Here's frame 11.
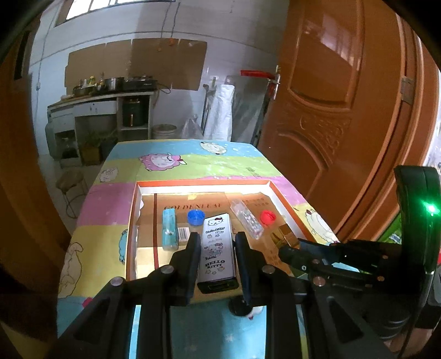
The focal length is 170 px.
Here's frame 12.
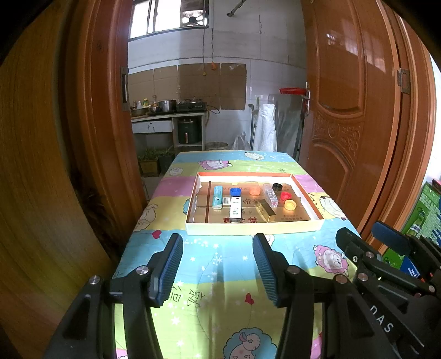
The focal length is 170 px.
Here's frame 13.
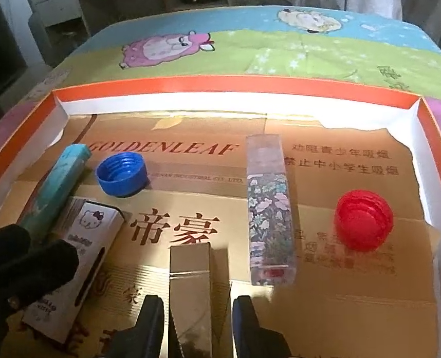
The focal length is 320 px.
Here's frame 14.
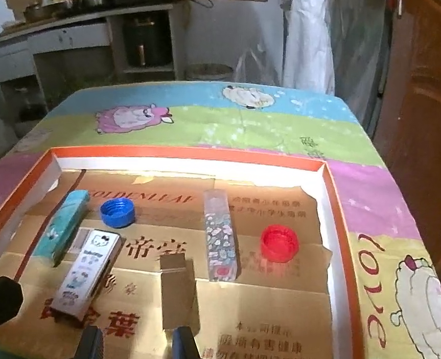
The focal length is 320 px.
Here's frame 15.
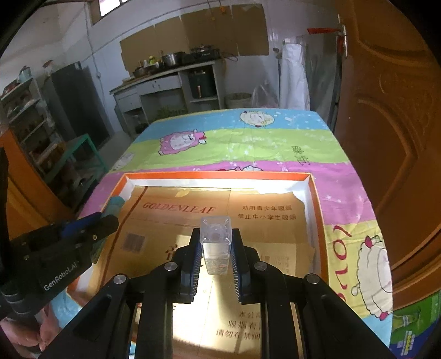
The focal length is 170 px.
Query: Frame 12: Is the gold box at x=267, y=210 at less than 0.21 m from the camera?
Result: nope
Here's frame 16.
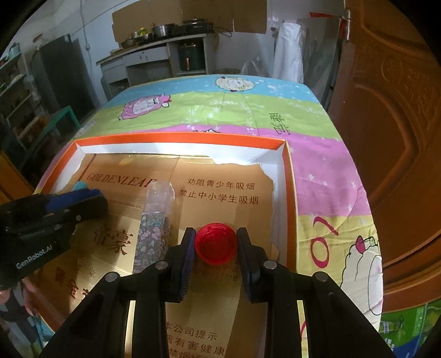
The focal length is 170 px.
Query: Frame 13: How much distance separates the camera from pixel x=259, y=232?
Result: roughly 0.13 m
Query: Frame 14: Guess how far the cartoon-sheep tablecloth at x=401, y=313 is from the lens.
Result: roughly 0.21 m
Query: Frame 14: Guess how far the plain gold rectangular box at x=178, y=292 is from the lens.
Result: roughly 0.19 m
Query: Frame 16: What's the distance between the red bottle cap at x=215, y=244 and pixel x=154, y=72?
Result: roughly 1.91 m
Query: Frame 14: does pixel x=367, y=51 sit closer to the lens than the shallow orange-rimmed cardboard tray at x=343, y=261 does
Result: nope
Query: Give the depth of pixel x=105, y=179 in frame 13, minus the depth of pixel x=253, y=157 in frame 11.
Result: -0.39 m
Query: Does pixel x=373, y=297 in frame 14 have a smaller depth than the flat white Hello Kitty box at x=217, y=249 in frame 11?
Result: nope
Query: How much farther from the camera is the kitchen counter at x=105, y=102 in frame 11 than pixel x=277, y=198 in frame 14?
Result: 0.80 m
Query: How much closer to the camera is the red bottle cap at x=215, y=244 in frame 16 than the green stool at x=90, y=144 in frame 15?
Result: 1.07 m
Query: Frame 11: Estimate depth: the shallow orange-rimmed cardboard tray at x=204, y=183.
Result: roughly 0.34 m
